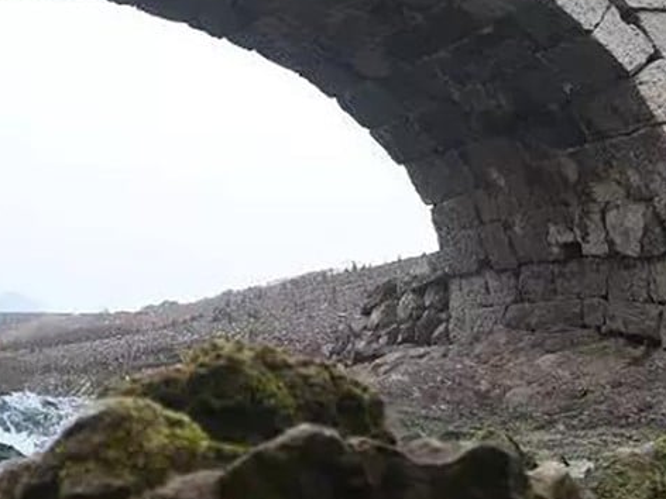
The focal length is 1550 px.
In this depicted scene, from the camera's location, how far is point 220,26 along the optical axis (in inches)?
394

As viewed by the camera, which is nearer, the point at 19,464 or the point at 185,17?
the point at 19,464

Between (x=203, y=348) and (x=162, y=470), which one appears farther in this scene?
(x=203, y=348)

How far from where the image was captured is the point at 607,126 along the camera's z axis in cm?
940

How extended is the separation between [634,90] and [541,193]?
1.60 metres

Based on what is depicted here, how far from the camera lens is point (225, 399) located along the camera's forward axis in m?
3.01

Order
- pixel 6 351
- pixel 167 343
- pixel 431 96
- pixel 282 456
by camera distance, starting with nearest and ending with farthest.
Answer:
pixel 282 456
pixel 431 96
pixel 167 343
pixel 6 351

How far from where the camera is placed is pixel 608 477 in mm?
4000

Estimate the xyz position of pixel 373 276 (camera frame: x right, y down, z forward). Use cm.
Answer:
(48, 33, 1914)

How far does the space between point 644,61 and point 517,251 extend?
232 cm

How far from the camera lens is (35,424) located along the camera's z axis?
752cm

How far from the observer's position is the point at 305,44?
10.2 metres

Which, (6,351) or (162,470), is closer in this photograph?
(162,470)

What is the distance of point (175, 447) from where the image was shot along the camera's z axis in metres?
2.69

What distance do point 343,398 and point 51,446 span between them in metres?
0.62

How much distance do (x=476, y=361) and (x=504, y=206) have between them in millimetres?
1212

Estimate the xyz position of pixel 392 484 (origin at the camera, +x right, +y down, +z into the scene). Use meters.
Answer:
(0.10, 0.39, 2.67)

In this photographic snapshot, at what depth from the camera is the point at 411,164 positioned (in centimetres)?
1149

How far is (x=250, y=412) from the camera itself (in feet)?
9.88

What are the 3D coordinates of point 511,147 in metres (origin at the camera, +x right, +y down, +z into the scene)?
(1.16, -0.68, 10.35)

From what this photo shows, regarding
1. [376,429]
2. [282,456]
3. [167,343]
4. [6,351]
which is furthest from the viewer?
[6,351]

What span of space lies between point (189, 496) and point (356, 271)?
18.1 metres

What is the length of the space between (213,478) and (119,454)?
0.23 meters
